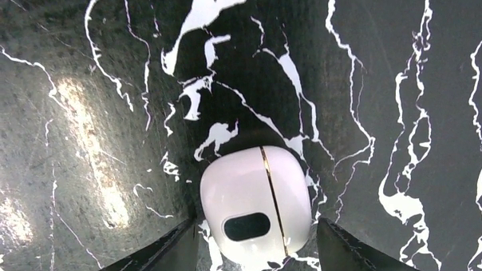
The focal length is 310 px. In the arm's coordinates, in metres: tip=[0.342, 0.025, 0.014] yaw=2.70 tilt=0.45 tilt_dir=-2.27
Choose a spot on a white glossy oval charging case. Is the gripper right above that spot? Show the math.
White glossy oval charging case: at (252, 183)
Where the gripper would land: (254, 223)
Offset right in the image ≈ -0.001 m
Offset up in the image ≈ 0.026 m
Image right, in the arm's axes = (cos(yaw), sin(yaw)) = (cos(2.70), sin(2.70)) = (-0.904, 0.427)
Image up, in the arm's axes = (-sin(yaw), cos(yaw)) = (-0.427, -0.904)
Move = offset right × image right + offset up × image up = -0.001 × (-0.904, 0.427) + 0.026 × (-0.427, -0.904) = (-0.010, -0.024) m
Goal = tip + move = (0.342, 0.025) + (-0.010, -0.024) = (0.332, 0.001) m
Distance to move = √((-0.010)² + (-0.024)²) = 0.026 m
Lined up (within 0.02 m)? 0.026 ≥ 0.02, so no
